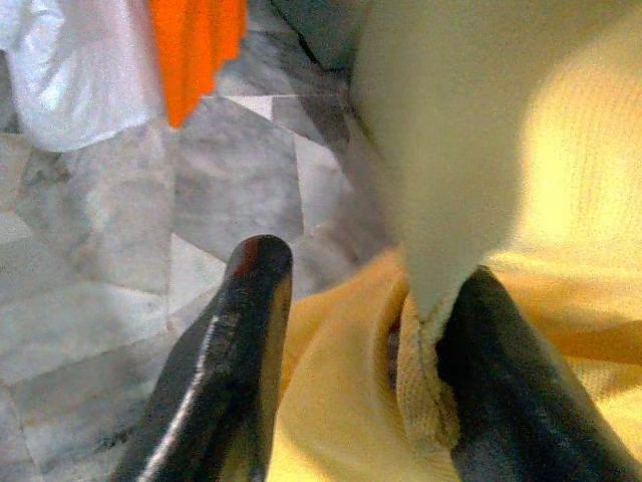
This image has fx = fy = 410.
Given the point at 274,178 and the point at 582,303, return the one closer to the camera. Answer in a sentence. In the comparison between the point at 274,178 and the point at 582,303, the closer to the camera is the point at 582,303.
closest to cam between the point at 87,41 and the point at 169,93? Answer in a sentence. Looking at the point at 87,41 and the point at 169,93, what sits nearer the lens is the point at 87,41.
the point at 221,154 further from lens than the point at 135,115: Yes
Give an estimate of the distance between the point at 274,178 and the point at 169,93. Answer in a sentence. The point at 274,178 and the point at 169,93 sit about 303 mm from each other.
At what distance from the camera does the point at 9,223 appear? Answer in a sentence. The camera depth at the point at 9,223 is 801 mm.
